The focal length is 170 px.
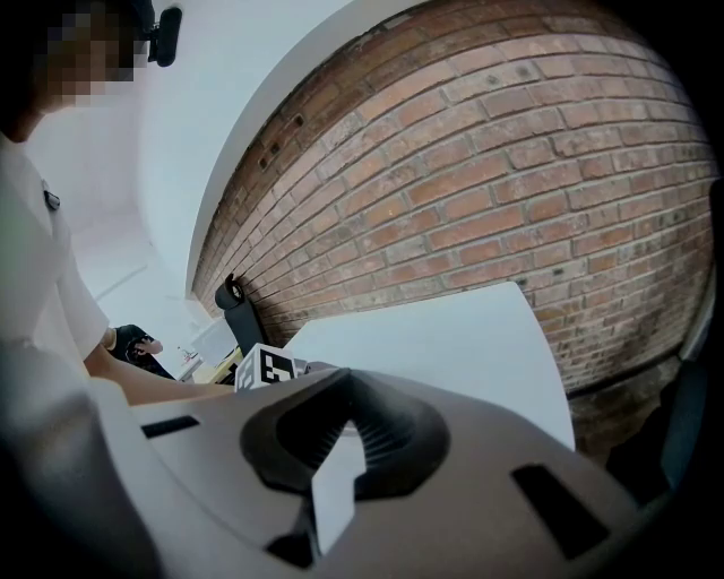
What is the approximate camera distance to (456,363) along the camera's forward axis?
0.269 metres

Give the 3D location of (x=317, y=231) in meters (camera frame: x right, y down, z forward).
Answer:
(-0.130, -0.175, 0.511)

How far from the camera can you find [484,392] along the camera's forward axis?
19.6cm

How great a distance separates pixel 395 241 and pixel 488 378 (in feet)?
1.176

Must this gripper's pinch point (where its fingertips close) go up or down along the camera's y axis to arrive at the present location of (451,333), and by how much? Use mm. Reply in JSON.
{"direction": "down", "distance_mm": 45}

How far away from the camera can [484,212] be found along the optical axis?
30.7 centimetres

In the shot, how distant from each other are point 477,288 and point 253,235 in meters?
0.826

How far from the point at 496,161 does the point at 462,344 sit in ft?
1.244

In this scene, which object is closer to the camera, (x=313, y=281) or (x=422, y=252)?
(x=422, y=252)

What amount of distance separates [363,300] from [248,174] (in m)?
0.621

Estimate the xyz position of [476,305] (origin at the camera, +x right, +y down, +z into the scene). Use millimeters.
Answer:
(275, 43, 352)

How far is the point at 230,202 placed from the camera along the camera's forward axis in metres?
0.600

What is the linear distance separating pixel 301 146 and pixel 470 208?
46.1cm

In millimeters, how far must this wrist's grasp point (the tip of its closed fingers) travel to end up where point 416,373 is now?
252

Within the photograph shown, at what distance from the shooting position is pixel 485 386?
204 millimetres

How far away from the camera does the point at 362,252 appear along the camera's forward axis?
488mm

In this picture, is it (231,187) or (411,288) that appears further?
(231,187)

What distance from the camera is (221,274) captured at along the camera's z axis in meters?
0.971

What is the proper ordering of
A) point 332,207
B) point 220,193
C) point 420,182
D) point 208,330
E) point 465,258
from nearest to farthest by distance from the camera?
point 420,182 → point 465,258 → point 332,207 → point 220,193 → point 208,330

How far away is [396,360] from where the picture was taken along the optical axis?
14.00 inches

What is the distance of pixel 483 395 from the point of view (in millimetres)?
195

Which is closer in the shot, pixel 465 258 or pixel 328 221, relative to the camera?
pixel 465 258

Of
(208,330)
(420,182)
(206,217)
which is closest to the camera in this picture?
(420,182)

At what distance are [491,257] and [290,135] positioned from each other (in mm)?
625

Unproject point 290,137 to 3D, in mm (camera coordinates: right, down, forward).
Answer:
(-195, -427, 374)

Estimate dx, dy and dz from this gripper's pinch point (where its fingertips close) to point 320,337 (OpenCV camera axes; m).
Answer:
(-0.132, 0.130, 0.496)

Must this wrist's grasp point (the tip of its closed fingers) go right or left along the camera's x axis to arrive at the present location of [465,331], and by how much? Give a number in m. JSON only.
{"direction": "right", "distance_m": 0.227}
